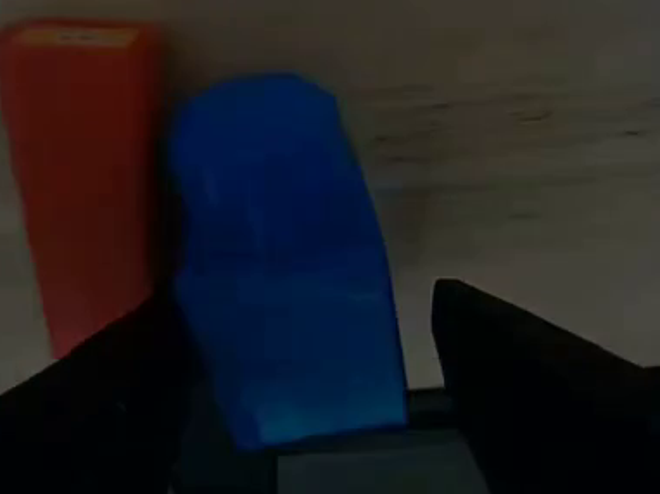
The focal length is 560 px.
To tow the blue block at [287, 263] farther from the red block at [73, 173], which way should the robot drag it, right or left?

Right

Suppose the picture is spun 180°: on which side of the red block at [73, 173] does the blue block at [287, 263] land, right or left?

Left

